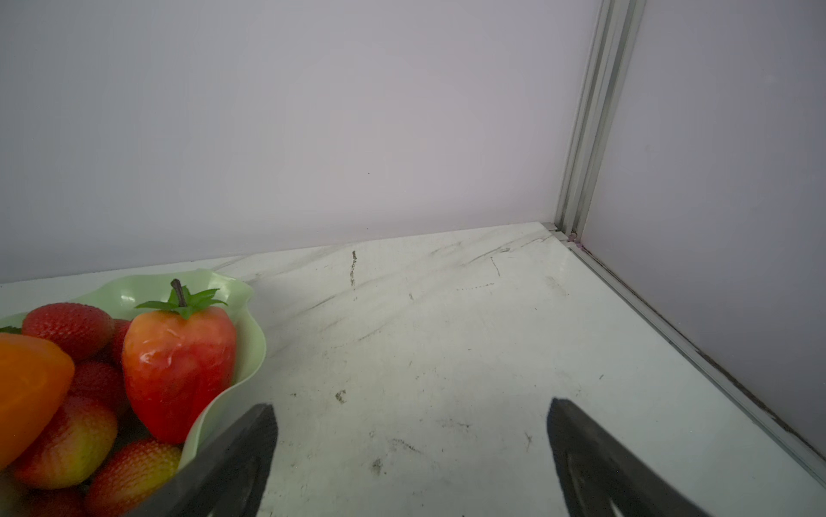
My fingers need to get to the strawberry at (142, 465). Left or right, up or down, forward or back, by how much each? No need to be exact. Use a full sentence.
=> Along the gripper's own axes, the strawberry at (142, 465) is offset from the fingertips by 15 cm left, 8 cm down and 3 cm forward.
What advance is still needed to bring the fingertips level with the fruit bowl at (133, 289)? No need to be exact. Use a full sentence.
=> The approach depth from the fingertips to the fruit bowl is about 15 cm.
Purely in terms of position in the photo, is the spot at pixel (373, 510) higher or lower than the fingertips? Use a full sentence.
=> In the photo, the spot at pixel (373, 510) appears lower than the fingertips.
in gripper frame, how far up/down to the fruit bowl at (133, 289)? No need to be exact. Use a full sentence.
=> The up/down move of the end effector in its own frame that lines it up with the fruit bowl at (133, 289) is 6 cm down.
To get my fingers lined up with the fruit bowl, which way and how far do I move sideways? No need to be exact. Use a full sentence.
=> With respect to the gripper tips, the lateral displacement of the fruit bowl is 24 cm left.
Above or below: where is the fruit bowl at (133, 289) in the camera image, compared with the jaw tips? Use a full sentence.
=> The fruit bowl at (133, 289) appears above the jaw tips in the camera image.
